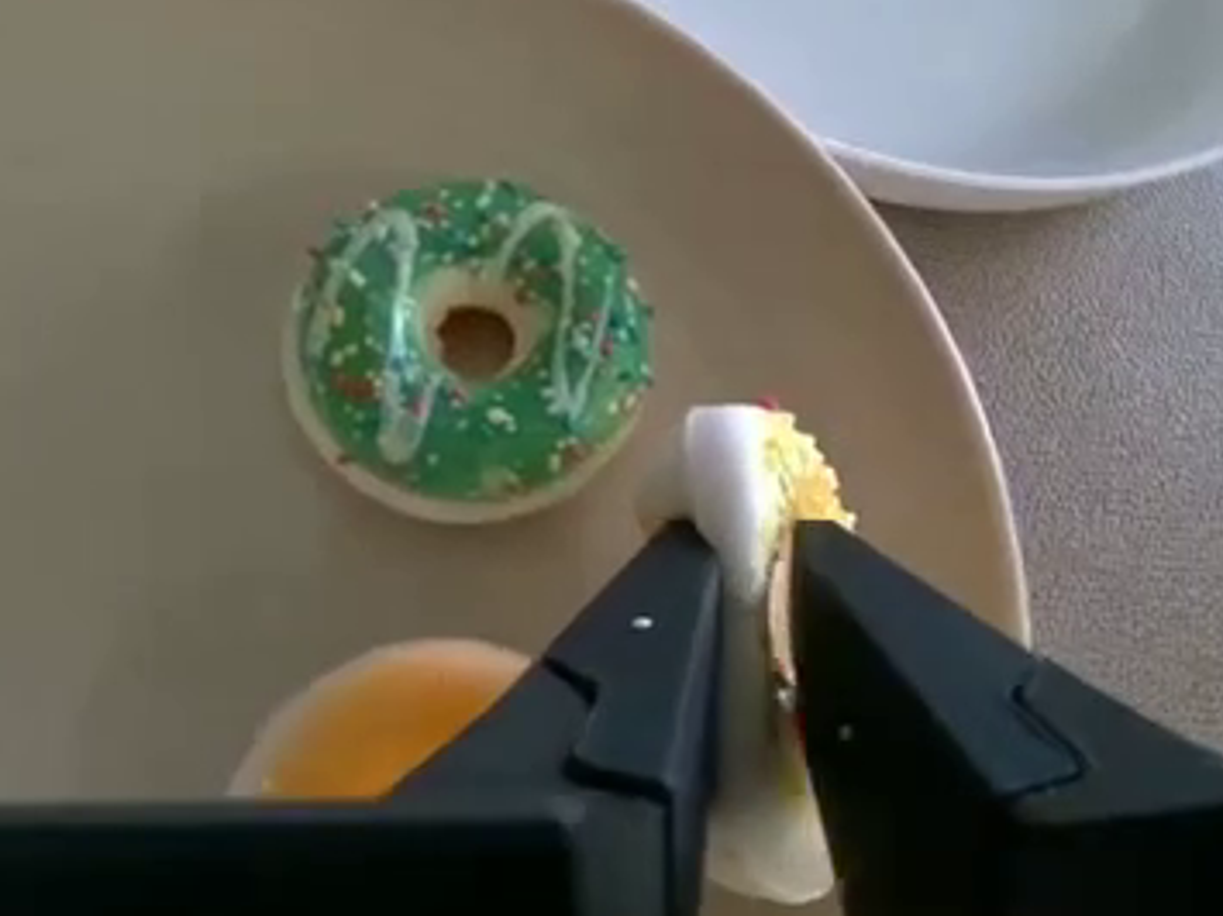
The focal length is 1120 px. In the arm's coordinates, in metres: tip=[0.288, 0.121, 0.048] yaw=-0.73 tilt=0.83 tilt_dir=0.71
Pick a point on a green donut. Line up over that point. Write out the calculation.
Green donut: at (470, 342)
Going straight down, the gripper lands at: (679, 671)
Offset right in the picture: about -0.033 m
Offset up in the picture: about 0.041 m
Picture right, in the arm's axes = (cos(yaw), sin(yaw)) = (cos(-0.73), sin(-0.73)) = (0.745, -0.667)
Picture up, in the arm's axes = (-sin(yaw), cos(yaw)) = (0.667, 0.745)
Move = offset right * picture right + offset up * picture up = -0.033 * (0.745, -0.667) + 0.041 * (0.667, 0.745) = (0.003, 0.053) m
New position = tip + move = (0.288, 0.121) + (0.003, 0.053) = (0.291, 0.174) m
Length of the move = sqrt(0.003^2 + 0.053^2) = 0.053 m
Lined up to begin with (within 0.02 m)? 0.053 >= 0.02, so no
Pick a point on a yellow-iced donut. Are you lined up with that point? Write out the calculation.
Yellow-iced donut: at (759, 494)
Going straight down, the gripper lands at: (679, 671)
Offset right in the picture: about -0.003 m
Offset up in the picture: about 0.004 m
Picture right, in the arm's axes = (cos(yaw), sin(yaw)) = (cos(-0.73), sin(-0.73)) = (0.745, -0.667)
Picture up, in the arm's axes = (-sin(yaw), cos(yaw)) = (0.667, 0.745)
Move = offset right * picture right + offset up * picture up = -0.003 * (0.745, -0.667) + 0.004 * (0.667, 0.745) = (0.000, 0.005) m
New position = tip + move = (0.288, 0.121) + (0.000, 0.005) = (0.288, 0.126) m
Length of the move = sqrt(0.000^2 + 0.005^2) = 0.005 m
Lined up (within 0.02 m)? 0.005 < 0.02, so yes
